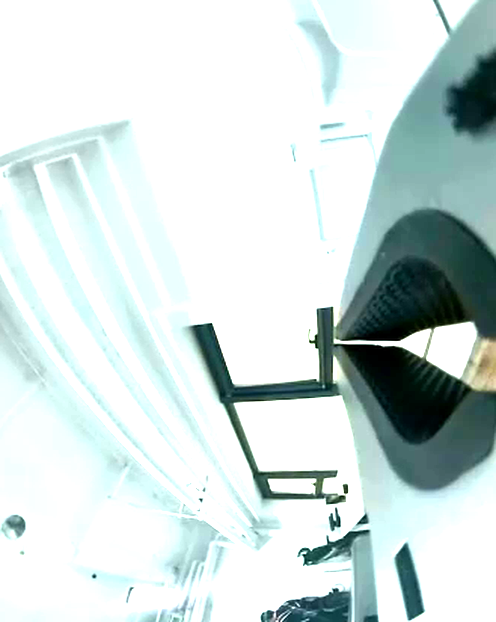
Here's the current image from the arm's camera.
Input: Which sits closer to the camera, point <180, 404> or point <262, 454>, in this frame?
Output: Point <180, 404>
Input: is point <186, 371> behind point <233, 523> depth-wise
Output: No
